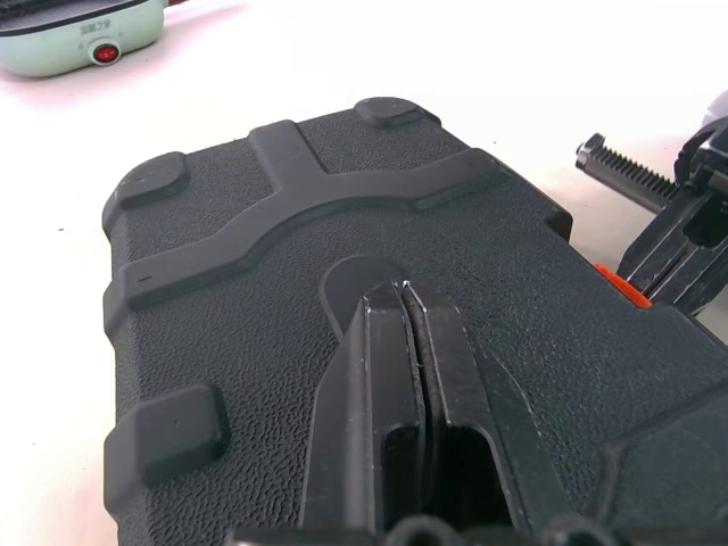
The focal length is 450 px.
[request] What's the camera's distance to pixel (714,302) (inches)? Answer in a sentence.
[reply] Pixel (714,302) is at a depth of 6.9 inches.
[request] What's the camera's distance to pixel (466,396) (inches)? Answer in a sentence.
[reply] Pixel (466,396) is at a depth of 2.4 inches.
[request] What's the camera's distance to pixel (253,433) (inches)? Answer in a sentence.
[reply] Pixel (253,433) is at a depth of 3.7 inches.
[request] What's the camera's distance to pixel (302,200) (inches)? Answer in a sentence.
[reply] Pixel (302,200) is at a depth of 5.6 inches.
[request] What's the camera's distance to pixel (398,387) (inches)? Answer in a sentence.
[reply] Pixel (398,387) is at a depth of 2.4 inches.
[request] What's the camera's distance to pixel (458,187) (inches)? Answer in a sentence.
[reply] Pixel (458,187) is at a depth of 5.6 inches.
